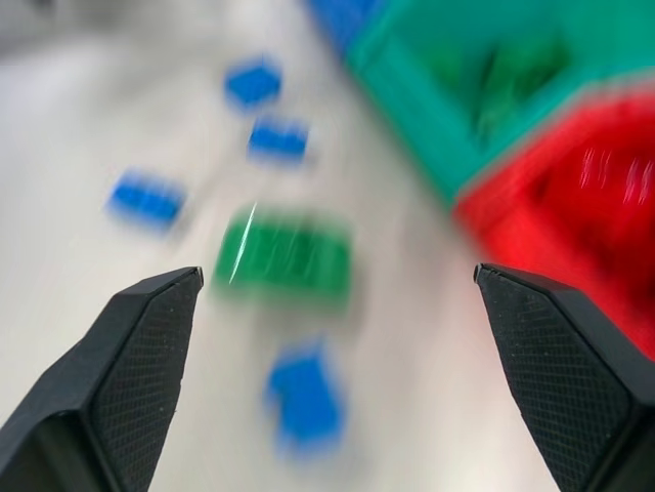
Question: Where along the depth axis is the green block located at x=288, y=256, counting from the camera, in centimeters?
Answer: About 18.2 cm.

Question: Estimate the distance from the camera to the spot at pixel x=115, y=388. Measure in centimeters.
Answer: About 6.0 cm.

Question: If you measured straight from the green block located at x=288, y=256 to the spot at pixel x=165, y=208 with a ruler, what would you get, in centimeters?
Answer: About 6.7 cm.

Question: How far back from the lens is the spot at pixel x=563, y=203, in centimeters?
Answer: About 17.5 cm.

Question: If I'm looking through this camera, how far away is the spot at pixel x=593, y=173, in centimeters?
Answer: About 17.2 cm.

